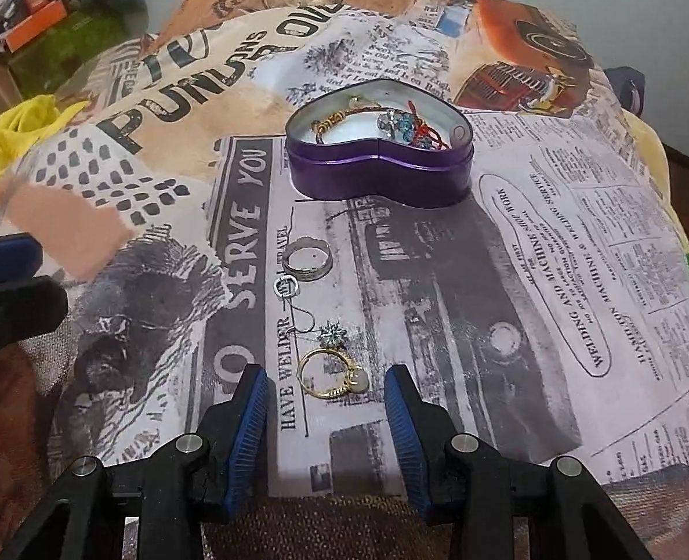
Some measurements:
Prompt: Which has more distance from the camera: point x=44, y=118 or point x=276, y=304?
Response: point x=44, y=118

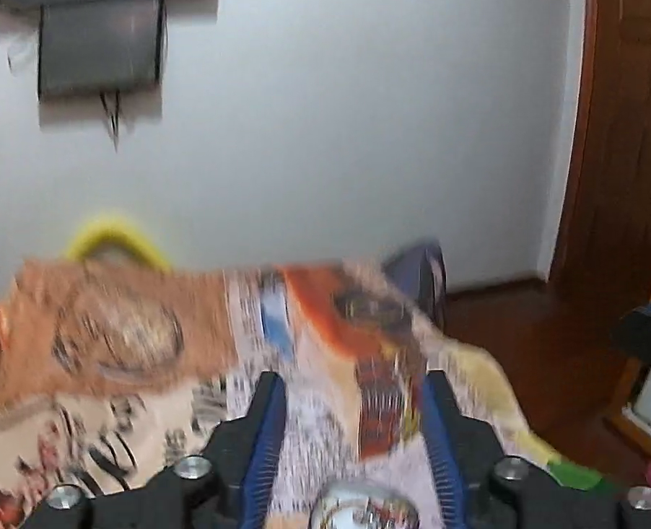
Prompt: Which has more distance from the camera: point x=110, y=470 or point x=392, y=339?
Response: point x=392, y=339

